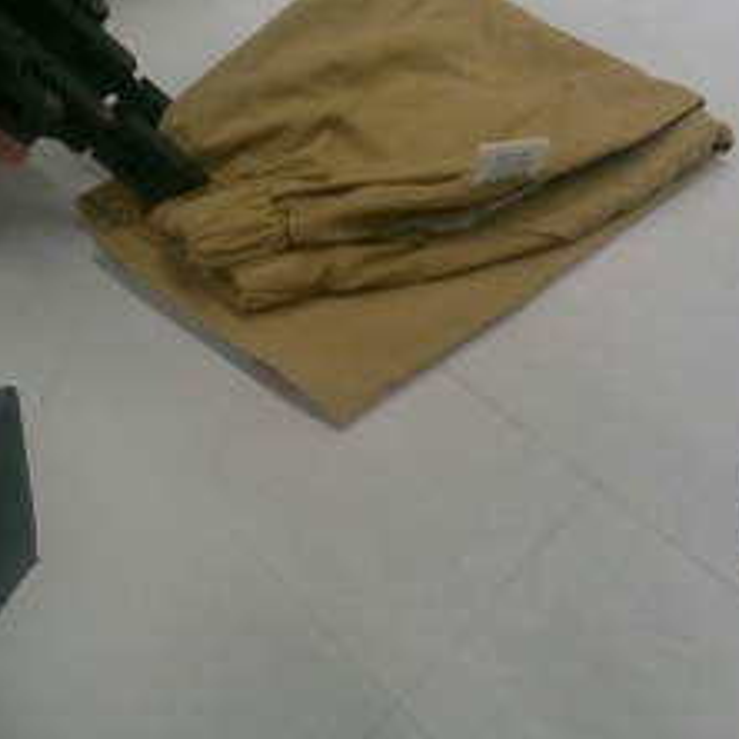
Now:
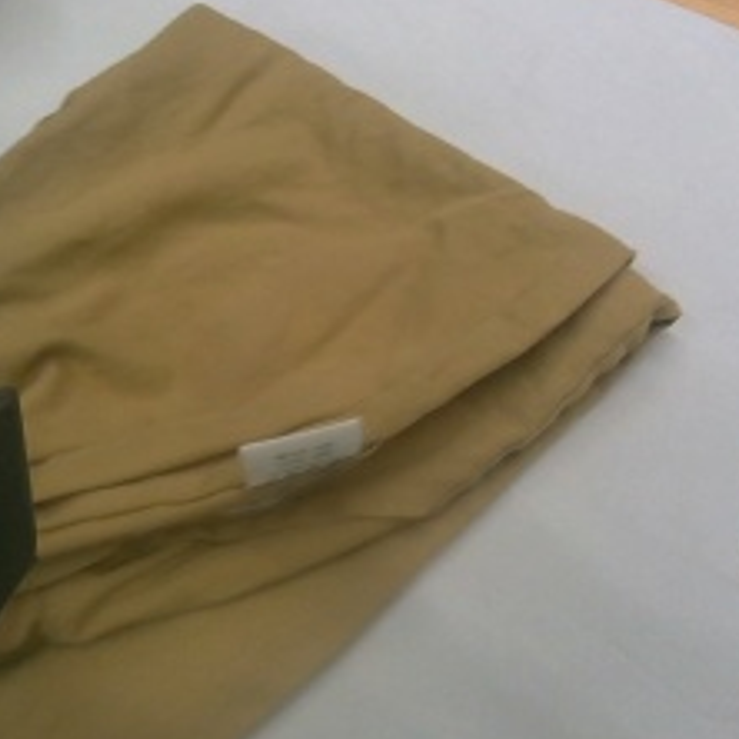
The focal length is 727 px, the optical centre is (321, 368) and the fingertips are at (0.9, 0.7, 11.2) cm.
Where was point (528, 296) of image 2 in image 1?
[634, 116]
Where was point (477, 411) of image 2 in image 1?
[600, 184]
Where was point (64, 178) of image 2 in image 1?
[325, 28]
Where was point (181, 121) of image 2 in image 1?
[395, 6]
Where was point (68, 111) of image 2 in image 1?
out of view
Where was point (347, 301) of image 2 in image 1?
[509, 122]
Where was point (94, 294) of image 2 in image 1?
[344, 101]
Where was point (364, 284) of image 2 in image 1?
[519, 114]
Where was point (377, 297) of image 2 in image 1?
[529, 121]
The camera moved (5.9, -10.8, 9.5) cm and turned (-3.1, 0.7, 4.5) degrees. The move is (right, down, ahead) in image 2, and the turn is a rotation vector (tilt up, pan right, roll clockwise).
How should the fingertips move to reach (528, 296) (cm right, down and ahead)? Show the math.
Match in image 1: (634, 116)
Lens distortion: small
Corrected for the turn = (634, 116) rotated by (3.1, -0.7, -4.5) degrees = (608, 48)
Shift in y = 48 - 296 = -248 px
Pixels from centre = 48 - 368 = -320 px
Depth = (focal length * move down - pixels from centre * move ahead) / shift = (727 * (-10.8) - (-320) * 9.5) / (-248) = (-7851.6 - (-3040)) / (-248) = -4811.6 / (-248) = 19.4 cm
Right of the camera = (x - centre x) * depth / focal length = (528 - 321) * 19.4 / 727 = 5.5 cm
Down from the camera = (y - centre y) * depth / focal length = (296 - 368) * 19.4 / 727 = -1.9 cm
Offset = (right, down, depth) - fingertips = (5.5, -1.9, 19.4) - (0.9, 0.7, 11.2) = (4.6, -2.6, 8.2) cm
Between the fingers? no
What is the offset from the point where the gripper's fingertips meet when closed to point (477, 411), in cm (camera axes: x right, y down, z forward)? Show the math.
Match in image 1: (600, 184)
Lens distortion: small
Corrected for the turn = (600, 184) rotated by (3.1, -0.7, -4.5) degrees = (577, 121)
Shift in y = 121 - 411 = -290 px
Pixels from centre = 121 - 368 = -247 px
Depth = (focal length * move down - pixels from centre * move ahead) / shift = (727 * (-10.8) - (-247) * 9.5) / (-290) = (-7851.6 - (-2346.5)) / (-290) = -5505.1 / (-290) = 19.0 cm
Right of the camera = (x - centre x) * depth / focal length = (477 - 321) * 19.0 / 727 = 4.1 cm
Down from the camera = (y - centre y) * depth / focal length = (411 - 368) * 19.0 / 727 = 1.1 cm
Offset = (right, down, depth) - fingertips = (4.1, 1.1, 19.0) - (0.9, 0.7, 11.2) = (3.2, 0.4, 7.8) cm
Between the fingers? no
